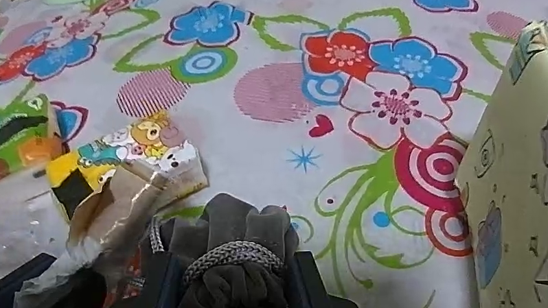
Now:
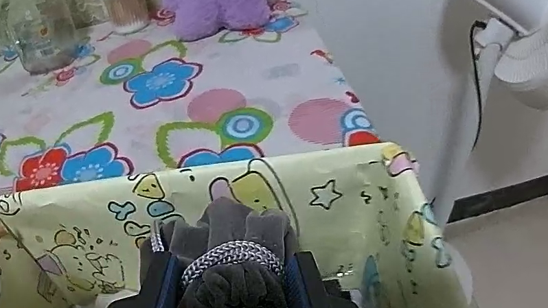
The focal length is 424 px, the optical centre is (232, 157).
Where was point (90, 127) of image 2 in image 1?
[380, 18]
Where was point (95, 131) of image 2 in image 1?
[390, 23]
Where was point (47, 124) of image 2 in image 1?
[312, 7]
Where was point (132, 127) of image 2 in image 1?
[438, 28]
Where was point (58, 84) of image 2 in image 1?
out of view
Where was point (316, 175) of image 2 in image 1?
out of view
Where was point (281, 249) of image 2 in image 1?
on the gripper
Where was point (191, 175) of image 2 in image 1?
out of view
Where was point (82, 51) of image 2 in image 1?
out of view
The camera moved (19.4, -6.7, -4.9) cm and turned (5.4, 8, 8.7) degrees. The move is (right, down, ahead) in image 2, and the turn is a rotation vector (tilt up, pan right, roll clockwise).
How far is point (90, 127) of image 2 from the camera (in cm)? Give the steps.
Match in image 1: (380, 18)
Lens distortion: too large to triangulate
Depth ≈ 38.7 cm
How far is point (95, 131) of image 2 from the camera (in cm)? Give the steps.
Match in image 1: (390, 23)
Lens distortion: too large to triangulate
Depth ≈ 38.1 cm
